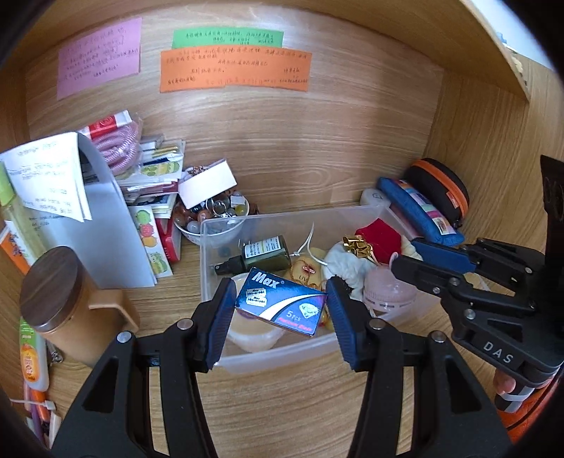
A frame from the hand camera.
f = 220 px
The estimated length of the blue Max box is 0.046 meters.
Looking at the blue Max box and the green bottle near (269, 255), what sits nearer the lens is the blue Max box.
